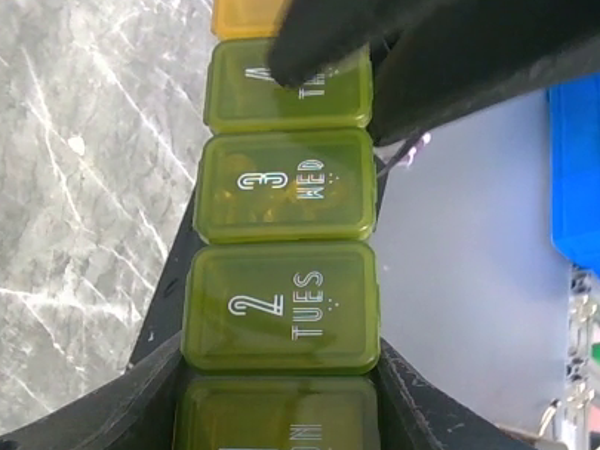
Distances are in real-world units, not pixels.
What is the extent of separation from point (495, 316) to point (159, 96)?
40.1 centimetres

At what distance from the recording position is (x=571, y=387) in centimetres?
68.6

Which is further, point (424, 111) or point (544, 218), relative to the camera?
point (544, 218)

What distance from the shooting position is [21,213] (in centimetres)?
29.0

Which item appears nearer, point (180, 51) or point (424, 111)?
point (424, 111)

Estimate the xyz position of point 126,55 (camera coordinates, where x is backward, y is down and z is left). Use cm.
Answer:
(-35.3, -10.0, 10.2)

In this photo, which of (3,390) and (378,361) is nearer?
(378,361)

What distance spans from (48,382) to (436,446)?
0.254m

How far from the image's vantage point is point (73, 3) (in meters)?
0.336

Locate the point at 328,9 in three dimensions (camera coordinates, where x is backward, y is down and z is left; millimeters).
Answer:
(-120, -43, -6)

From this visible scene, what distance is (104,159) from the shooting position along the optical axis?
32.8 centimetres

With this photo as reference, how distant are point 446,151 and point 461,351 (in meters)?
0.196

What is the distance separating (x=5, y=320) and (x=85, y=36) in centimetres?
16.5

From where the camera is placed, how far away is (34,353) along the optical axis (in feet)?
0.915

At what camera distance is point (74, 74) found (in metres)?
0.327

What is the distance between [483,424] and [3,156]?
27.6 cm

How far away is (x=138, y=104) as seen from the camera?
35.1cm

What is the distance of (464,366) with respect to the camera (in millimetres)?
528

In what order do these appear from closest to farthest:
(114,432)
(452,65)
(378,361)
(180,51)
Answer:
1. (114,432)
2. (378,361)
3. (452,65)
4. (180,51)

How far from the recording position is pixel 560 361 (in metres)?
0.676

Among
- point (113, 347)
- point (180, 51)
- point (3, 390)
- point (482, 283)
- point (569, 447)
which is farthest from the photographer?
point (569, 447)

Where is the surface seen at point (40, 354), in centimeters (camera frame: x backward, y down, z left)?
(-28.0, 6.4, 12.7)
